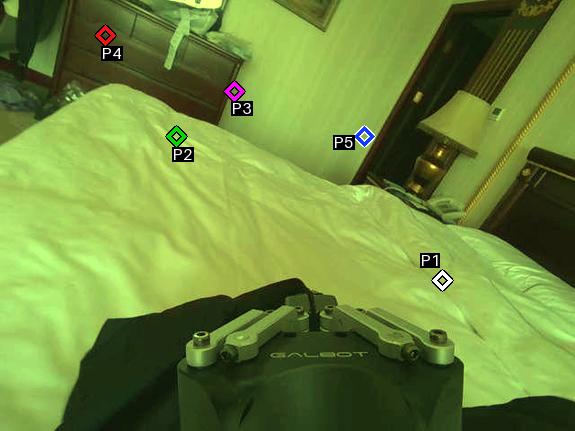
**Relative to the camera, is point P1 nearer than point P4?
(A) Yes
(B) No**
A

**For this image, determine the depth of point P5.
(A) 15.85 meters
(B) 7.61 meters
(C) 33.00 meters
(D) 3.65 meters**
D

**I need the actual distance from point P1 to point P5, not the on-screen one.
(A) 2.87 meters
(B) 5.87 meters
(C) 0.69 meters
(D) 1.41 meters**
A

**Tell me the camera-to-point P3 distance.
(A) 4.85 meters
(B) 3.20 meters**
B

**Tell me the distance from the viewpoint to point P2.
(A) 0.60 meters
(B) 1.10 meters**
B

